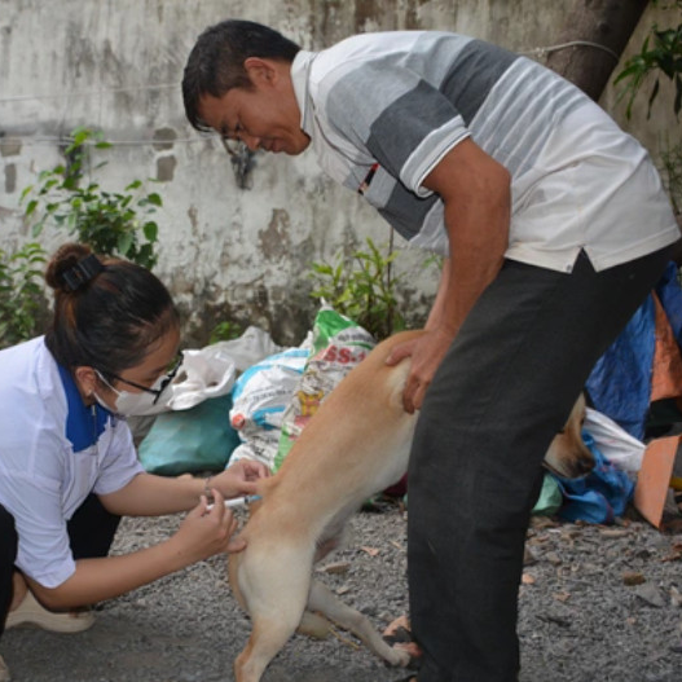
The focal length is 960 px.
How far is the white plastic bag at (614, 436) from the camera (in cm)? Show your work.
Endpoints: (584, 421), (641, 463)
Real size ≈ 30.7 cm
Size in pixels = √((641 − 584)² + (463 − 421)²) = 71 px
Distance = focal length × real size / size in pixels = 960 × 30.7 / 71 = 415.1 cm
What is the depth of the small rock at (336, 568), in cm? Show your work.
Endpoints: (318, 569), (350, 567)
Real size ≈ 11.9 cm
Size in pixels = √((350 − 318)² + (569 − 567)²) = 32 px
Distance = focal length × real size / size in pixels = 960 × 11.9 / 32 = 357.0 cm
